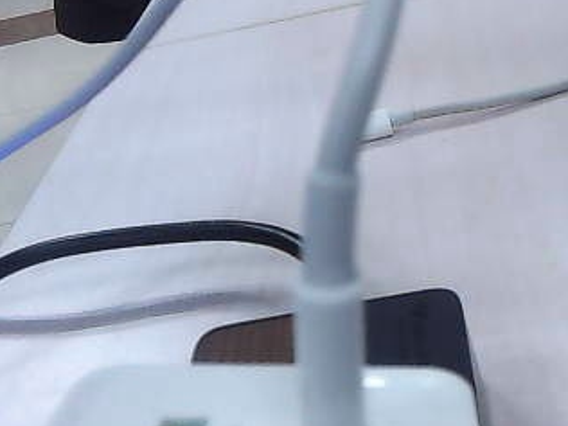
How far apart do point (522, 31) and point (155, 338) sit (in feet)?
0.749

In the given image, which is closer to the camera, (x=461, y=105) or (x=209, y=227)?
(x=209, y=227)

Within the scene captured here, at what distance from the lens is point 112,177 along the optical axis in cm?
37.9

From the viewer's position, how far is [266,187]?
0.335 meters

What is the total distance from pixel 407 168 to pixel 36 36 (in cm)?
316.4

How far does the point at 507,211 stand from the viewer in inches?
10.88

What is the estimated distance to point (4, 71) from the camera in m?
3.021

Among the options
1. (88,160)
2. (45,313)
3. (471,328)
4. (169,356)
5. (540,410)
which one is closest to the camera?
(540,410)

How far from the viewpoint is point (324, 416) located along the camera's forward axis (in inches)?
3.01

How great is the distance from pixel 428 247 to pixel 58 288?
141mm

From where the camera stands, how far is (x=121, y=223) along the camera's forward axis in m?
0.343

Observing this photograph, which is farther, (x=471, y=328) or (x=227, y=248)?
(x=227, y=248)

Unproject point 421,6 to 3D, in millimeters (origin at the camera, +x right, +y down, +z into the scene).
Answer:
(75, -113, 440)

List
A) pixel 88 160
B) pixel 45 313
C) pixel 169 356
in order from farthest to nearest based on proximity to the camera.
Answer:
pixel 88 160 → pixel 45 313 → pixel 169 356

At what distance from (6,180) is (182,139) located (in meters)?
2.007

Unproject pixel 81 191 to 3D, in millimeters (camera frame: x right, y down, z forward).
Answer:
(-90, -10, 376)

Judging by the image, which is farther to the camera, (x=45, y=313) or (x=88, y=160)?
(x=88, y=160)

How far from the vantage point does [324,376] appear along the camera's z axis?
7.7cm

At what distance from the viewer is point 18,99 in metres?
2.755

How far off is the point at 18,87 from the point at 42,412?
275.9cm

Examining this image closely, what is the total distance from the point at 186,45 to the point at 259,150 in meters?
0.152

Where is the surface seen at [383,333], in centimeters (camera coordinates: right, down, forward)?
(2.4, 2.9, 19.8)

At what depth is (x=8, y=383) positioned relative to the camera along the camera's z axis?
0.922 feet
